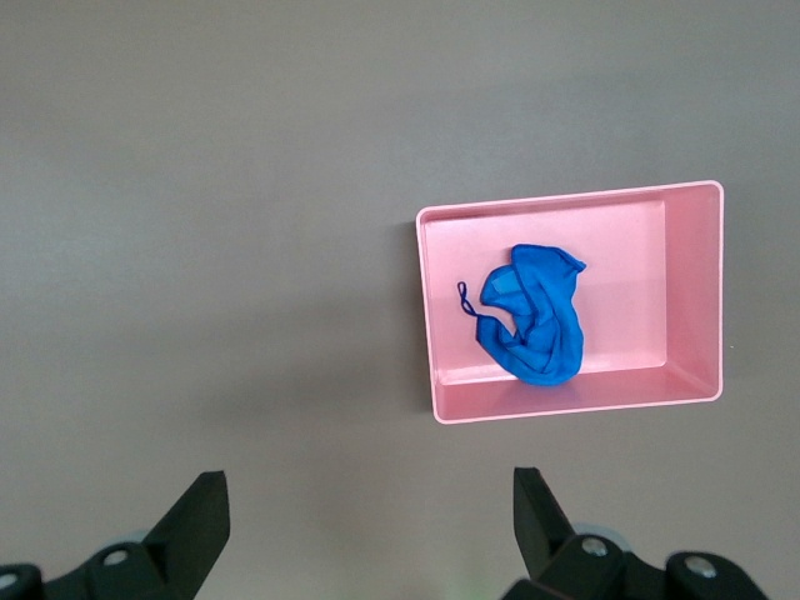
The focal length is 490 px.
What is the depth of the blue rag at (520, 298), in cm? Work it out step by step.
Real size ≈ 16.5 cm
Edge pixels: (518, 377), (522, 246)
Apparent size = √((522 - 518)² + (377 - 246)²) = 131 px
Depth = focal length × real size / apparent size = 490 × 16.5 / 131 = 61.7 cm
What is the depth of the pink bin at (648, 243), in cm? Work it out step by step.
Real size ≈ 33.7 cm
Edge pixels: (425, 316), (720, 289)
Apparent size = √((720 - 425)² + (316 - 289)²) = 296 px
Depth = focal length × real size / apparent size = 490 × 33.7 / 296 = 55.8 cm
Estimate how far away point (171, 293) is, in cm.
63.6
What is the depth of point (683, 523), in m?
0.67
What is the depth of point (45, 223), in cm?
62.6
